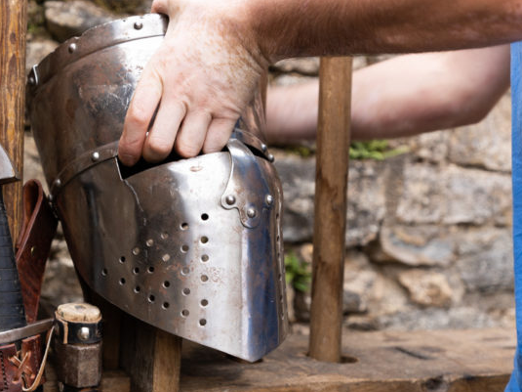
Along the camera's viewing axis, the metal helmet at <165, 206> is 999 millimetres out.
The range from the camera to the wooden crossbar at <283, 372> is 1157 millimetres.
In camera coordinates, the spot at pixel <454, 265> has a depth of 1687 millimetres.
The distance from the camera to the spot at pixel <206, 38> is 1008 millimetres.
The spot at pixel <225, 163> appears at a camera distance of 1012 millimetres.
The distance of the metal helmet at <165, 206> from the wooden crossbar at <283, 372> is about 253 millimetres.
